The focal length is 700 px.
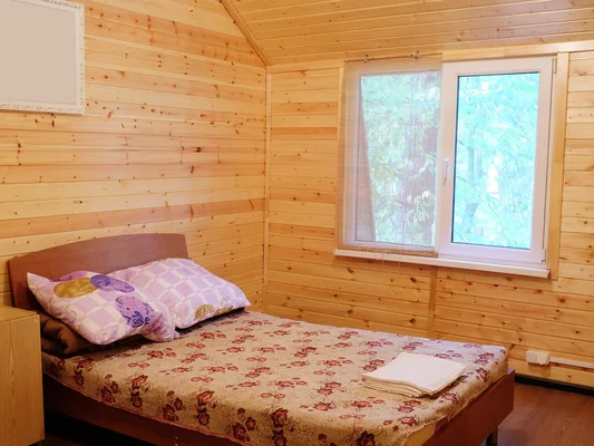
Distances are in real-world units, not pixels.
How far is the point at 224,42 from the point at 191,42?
33 centimetres

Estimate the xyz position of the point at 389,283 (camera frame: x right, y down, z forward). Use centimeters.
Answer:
(60, 39, 451)

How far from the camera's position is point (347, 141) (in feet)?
15.0

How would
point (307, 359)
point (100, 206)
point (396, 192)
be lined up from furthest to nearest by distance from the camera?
1. point (396, 192)
2. point (100, 206)
3. point (307, 359)

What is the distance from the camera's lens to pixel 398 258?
4.43 meters

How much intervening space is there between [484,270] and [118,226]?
2.13 m

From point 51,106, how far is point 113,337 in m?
1.18

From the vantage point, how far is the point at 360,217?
4.59 metres

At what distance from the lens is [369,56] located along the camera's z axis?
446 centimetres

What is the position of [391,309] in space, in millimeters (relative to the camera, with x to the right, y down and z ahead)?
(614, 560, 4518)

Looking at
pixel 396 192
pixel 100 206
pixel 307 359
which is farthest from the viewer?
pixel 396 192

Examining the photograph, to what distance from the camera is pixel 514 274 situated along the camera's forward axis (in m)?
4.06

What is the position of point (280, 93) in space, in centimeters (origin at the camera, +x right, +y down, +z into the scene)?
(-12, -91, 485)

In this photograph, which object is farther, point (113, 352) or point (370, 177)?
point (370, 177)

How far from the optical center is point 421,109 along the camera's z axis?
427 cm

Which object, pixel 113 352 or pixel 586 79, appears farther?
pixel 586 79

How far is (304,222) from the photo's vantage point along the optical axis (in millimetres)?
4813

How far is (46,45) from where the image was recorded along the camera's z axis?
10.9ft

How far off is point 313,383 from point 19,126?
180 cm

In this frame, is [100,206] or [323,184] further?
[323,184]

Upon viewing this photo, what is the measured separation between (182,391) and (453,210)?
223 centimetres

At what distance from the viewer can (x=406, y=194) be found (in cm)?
438

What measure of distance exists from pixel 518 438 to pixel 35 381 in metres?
2.21
